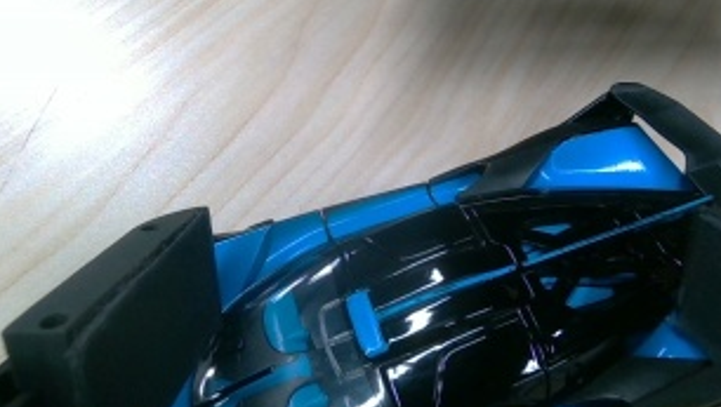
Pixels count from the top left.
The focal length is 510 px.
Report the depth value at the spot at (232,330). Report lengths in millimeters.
about 97 millimeters

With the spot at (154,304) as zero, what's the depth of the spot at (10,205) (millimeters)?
about 70 millimeters

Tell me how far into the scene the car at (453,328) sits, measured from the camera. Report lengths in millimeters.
about 85 millimeters

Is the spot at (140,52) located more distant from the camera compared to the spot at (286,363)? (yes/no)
yes

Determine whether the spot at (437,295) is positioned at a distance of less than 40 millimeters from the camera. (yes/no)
no

